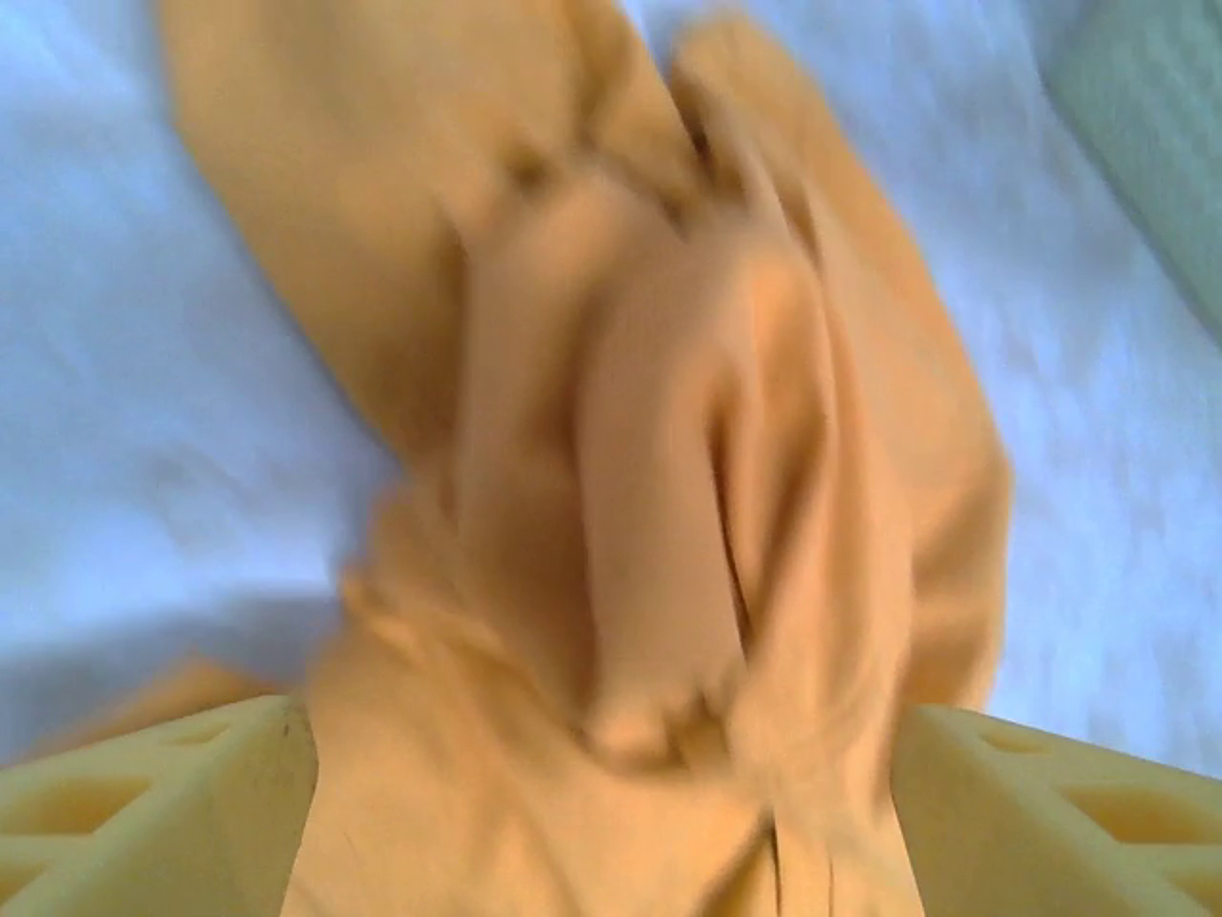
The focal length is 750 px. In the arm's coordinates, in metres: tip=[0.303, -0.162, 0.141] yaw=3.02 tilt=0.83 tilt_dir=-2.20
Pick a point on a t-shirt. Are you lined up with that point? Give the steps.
T-shirt: pixel (669, 438)
Spot straight below the gripper: (391, 693)
Error right in the image ≈ 0.040 m
Error up in the image ≈ 0.055 m
Image right, in the arm's axes = (cos(yaw), sin(yaw)) = (cos(3.02), sin(3.02)) = (-0.993, 0.121)
Image up, in the arm's axes = (-sin(yaw), cos(yaw)) = (-0.121, -0.993)
Move = error right × image right + error up × image up = 0.040 × (-0.993, 0.121) + 0.055 × (-0.121, -0.993) = (-0.046, -0.050) m
New position = tip + move = (0.303, -0.162) + (-0.046, -0.050) = (0.257, -0.212) m
Length of the move = √((-0.046)² + (-0.050)²) = 0.068 m
Lined up (within 0.02 m)? 0.068 ≥ 0.02, so no
